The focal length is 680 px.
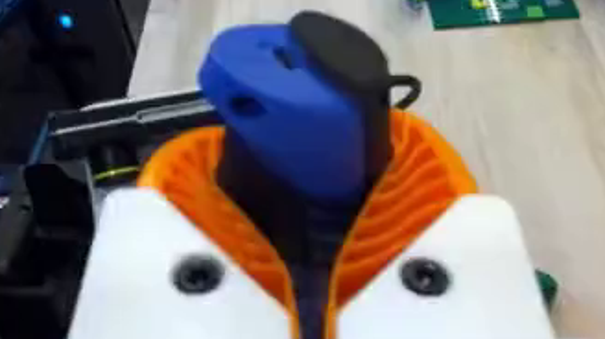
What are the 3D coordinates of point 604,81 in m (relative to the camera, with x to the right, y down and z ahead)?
(0.309, -0.091, 0.692)

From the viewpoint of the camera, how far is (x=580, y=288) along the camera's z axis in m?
0.55

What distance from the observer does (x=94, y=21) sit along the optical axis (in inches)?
53.94

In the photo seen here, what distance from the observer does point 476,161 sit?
639 millimetres

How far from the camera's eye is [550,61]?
0.72m

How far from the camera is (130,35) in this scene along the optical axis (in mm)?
1441

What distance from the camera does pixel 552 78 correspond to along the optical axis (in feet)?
2.30

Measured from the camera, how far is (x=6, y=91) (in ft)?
6.08

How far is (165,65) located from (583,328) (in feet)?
1.61

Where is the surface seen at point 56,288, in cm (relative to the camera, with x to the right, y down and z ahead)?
(-12.8, 6.1, 35.7)

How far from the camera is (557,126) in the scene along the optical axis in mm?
658

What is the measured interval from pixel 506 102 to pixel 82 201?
47.9 cm

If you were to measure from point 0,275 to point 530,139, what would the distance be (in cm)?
48.7

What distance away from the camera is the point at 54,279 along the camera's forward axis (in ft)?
1.19

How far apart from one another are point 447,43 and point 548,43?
0.11 m

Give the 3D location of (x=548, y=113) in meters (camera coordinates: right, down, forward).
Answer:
(0.243, -0.056, 0.669)

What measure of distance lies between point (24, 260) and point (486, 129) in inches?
17.90
